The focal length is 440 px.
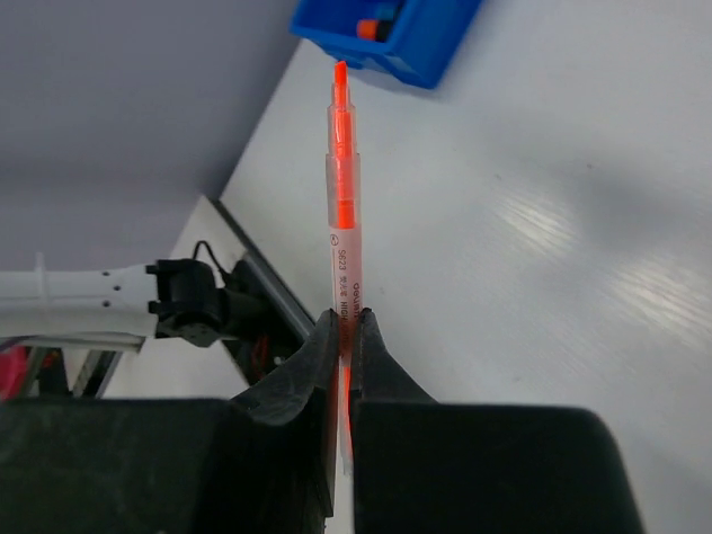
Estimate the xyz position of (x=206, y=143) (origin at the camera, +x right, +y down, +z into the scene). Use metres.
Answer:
(-0.244, -0.201, 0.724)

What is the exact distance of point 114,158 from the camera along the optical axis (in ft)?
2.18

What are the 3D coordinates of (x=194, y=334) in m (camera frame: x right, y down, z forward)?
(-0.178, 0.074, 0.491)

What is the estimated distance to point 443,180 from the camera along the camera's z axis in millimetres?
437

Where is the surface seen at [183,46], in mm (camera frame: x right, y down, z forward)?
(-249, -317, 634)

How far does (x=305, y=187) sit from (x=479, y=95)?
0.25 m

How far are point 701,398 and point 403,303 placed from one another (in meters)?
0.24

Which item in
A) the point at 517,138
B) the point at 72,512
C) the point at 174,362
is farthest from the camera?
the point at 174,362

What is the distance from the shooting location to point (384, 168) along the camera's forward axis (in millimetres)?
495

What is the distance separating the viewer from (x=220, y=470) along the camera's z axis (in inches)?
1.34

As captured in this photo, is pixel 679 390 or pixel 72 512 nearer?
pixel 72 512

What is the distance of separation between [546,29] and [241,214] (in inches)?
18.63

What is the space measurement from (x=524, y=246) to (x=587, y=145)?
0.306 ft

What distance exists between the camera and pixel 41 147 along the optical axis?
1.990 feet

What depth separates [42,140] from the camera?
603mm

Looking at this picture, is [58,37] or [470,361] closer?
[470,361]

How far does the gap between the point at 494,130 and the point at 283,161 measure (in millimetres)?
326

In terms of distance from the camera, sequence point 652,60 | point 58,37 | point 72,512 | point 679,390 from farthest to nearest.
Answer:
point 58,37, point 652,60, point 679,390, point 72,512

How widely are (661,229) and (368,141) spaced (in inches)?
12.64

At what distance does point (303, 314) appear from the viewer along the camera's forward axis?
533 millimetres

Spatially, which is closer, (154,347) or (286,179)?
(286,179)

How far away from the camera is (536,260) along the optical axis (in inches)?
14.03

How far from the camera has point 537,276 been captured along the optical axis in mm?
353
